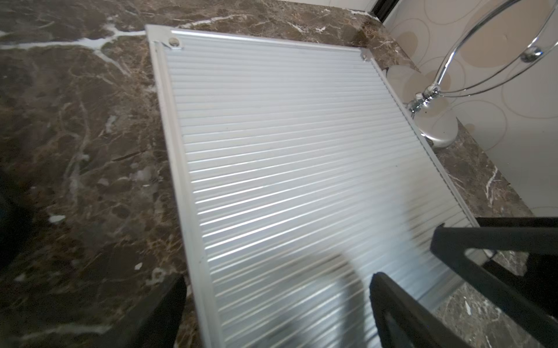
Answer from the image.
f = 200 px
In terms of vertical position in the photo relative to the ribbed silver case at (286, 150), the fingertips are further down.
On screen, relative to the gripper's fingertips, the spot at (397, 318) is lower.
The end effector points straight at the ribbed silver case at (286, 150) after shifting 0.6 cm right and 4.5 cm up.
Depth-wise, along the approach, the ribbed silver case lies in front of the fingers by 5.2 cm.
